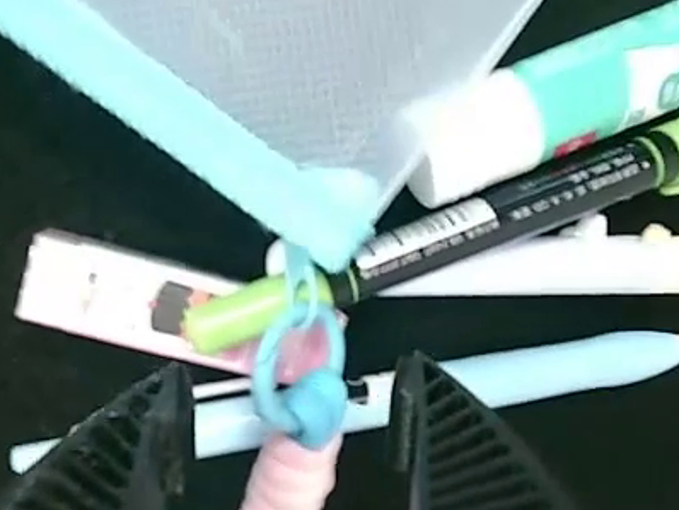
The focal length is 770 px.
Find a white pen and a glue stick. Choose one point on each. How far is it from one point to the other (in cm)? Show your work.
White pen: pixel (609, 265), depth ≈ 16.2 cm
Glue stick: pixel (609, 63), depth ≈ 14.7 cm
Difference in the image plane ≈ 3.8 cm
Depth difference = 16.2 - 14.7 = 1.5 cm
Distance = √(difference in the image plane² + depth difference²) = √(3.8² + 1.5²) = 4.1 cm
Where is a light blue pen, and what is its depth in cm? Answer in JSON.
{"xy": [541, 370], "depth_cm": 16.7}
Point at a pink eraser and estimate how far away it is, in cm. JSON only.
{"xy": [106, 290], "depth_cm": 14.2}
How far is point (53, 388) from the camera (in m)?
0.160
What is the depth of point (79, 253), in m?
0.140
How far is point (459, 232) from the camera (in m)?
0.148
